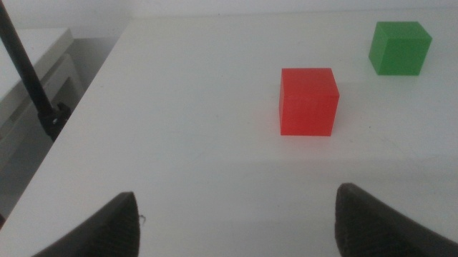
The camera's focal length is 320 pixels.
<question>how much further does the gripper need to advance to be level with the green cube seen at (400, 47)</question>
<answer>28.4cm</answer>
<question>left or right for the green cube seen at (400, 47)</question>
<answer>Right</answer>
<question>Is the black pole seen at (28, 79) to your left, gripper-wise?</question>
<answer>Yes</answer>
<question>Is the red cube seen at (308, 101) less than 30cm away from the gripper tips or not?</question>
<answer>Yes</answer>
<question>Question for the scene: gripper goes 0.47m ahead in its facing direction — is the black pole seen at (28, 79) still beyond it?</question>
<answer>No</answer>
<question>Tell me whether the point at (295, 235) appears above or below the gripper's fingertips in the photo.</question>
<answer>Below</answer>
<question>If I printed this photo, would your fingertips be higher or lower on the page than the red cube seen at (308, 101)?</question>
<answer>Lower</answer>
